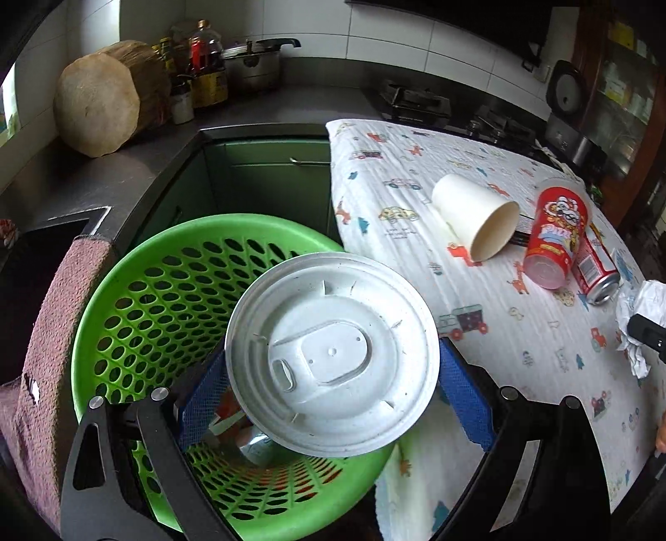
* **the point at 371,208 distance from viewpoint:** 282 mm
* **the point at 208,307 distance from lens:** 287 mm
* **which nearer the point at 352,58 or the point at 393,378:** The point at 393,378
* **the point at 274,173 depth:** 589 mm
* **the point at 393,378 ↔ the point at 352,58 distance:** 1083 mm
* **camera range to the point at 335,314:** 126 mm
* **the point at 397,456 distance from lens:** 142 mm
